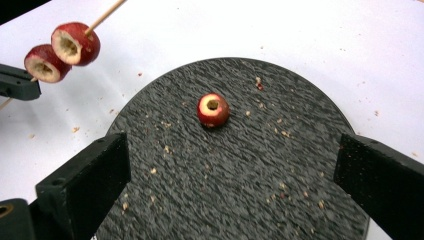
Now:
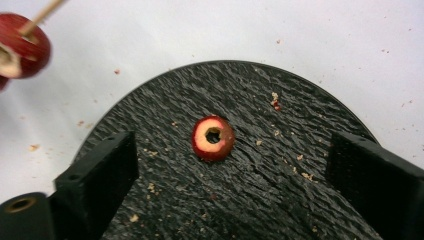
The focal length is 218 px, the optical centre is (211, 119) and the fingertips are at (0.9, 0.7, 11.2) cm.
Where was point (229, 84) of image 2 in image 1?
[224, 74]
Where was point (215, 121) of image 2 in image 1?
[214, 95]
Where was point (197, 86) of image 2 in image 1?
[201, 76]
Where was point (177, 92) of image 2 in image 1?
[186, 81]
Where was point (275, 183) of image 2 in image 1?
[262, 141]
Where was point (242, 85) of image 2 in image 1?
[234, 74]
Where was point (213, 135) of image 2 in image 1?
[213, 105]
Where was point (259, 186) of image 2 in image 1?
[250, 144]
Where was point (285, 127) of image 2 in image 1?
[267, 101]
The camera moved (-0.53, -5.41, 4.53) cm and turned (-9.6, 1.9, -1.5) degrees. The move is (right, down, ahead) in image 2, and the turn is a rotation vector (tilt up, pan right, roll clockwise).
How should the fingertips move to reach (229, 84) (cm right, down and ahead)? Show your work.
In image 1: (224, 74)
Lens distortion: small
Without the rotation = (224, 74) rotated by (9.6, -1.9, 1.5) degrees = (219, 35)
Parallax in y = 35 - 84 = -49 px
Pixels from centre = 35 - 119 = -84 px
Depth = (focal length · move down - pixels from centre · move ahead) / parallax = (218 · (-5.41) - (-84) · 4.53) / (-49) = (-1179.38 - (-380.52)) / (-49) = -798.86 / (-49) = 16.3 cm
Right of the camera = (x - centre x) · depth / focal length = (229 - 211) · 16.3 / 218 = 1.3 cm
Down from the camera = (y - centre y) · depth / focal length = (84 - 119) · 16.3 / 218 = -2.6 cm
From the fingertips = (right, down, depth) - fingertips = (1.3, -2.6, 16.3) - (0.9, 0.7, 11.2) = (0.4, -3.3, 5.1) cm
If I closed now, would that point be between the fingertips? no
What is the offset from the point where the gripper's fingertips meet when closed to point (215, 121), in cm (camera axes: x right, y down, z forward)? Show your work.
In image 1: (214, 95)
Lens distortion: small
Without the rotation = (214, 95) rotated by (9.6, -1.9, 1.5) degrees = (208, 57)
Parallax in y = 57 - 121 = -64 px
Pixels from centre = 57 - 119 = -62 px
Depth = (focal length · move down - pixels from centre · move ahead) / parallax = (218 · (-5.41) - (-62) · 4.53) / (-64) = (-1179.38 - (-280.86)) / (-64) = -898.52 / (-64) = 14.0 cm
Right of the camera = (x - centre x) · depth / focal length = (215 - 211) · 14.0 / 218 = 0.3 cm
Down from the camera = (y - centre y) · depth / focal length = (121 - 119) · 14.0 / 218 = 0.1 cm
From the fingertips = (right, down, depth) - fingertips = (0.3, 0.1, 14.0) - (0.9, 0.7, 11.2) = (-0.6, -0.6, 2.8) cm
If I closed now, would that point be between the fingertips? no
